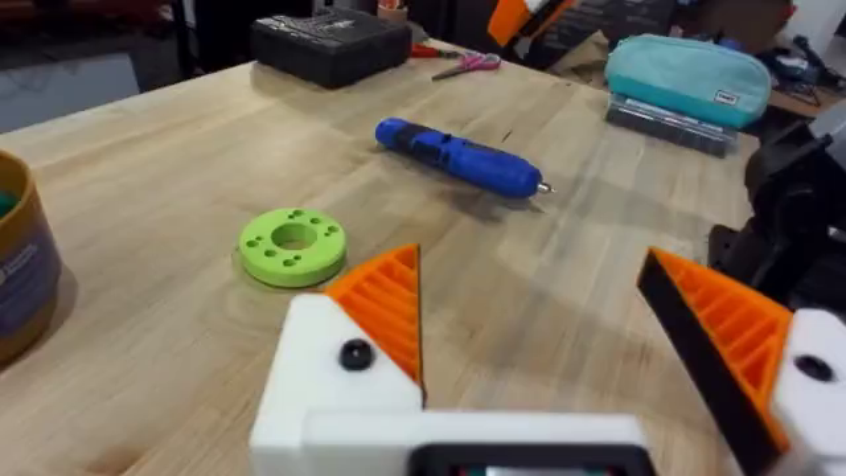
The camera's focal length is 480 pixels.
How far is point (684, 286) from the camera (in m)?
0.17
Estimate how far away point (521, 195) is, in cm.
52.6
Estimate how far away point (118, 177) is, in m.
0.47
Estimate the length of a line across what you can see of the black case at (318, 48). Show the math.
True span ≈ 26.4 cm
Edges: (253, 48), (410, 48)
Span in the image = 410 - 253 = 157 px
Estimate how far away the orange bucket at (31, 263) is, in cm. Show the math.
True span ≈ 10.9 cm
Edges: (31, 173), (31, 344)
Span in the image = 344 - 173 = 171 px
Depth = focal length · true span / span in the image = 480 · 10.9 / 171 = 30.6 cm
